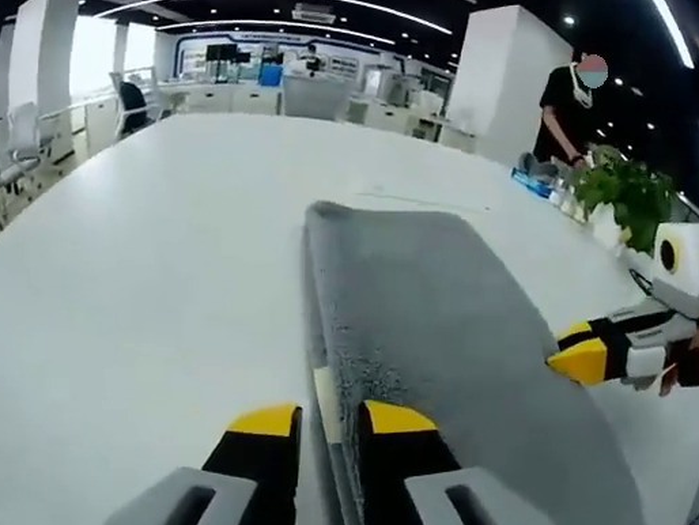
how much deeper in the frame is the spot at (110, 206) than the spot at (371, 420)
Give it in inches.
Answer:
5.3 inches
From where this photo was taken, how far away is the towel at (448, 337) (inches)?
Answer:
6.3 inches
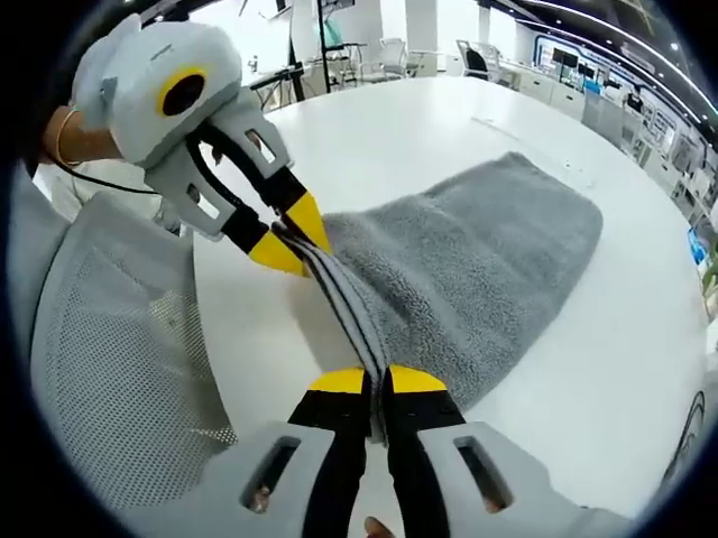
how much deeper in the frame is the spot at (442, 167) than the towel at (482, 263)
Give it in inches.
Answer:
4.6 inches
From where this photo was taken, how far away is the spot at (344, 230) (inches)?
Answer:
8.1 inches
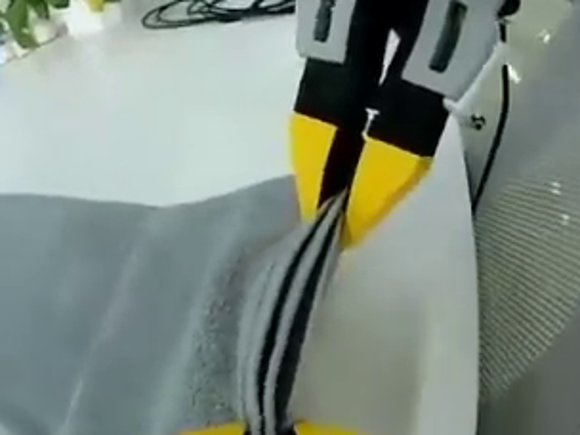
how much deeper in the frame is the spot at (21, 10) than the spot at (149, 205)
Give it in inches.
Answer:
8.1 inches
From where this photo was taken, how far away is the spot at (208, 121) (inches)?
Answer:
14.2 inches
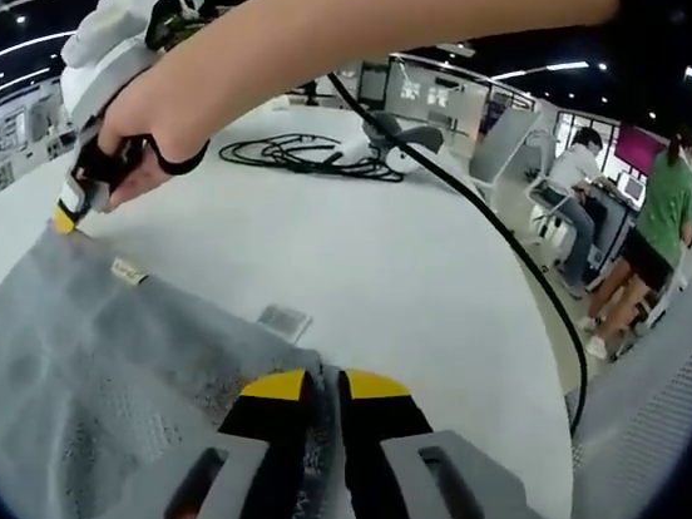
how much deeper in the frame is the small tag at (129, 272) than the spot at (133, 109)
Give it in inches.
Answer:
2.6 inches
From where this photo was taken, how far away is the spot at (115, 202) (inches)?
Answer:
5.0 inches
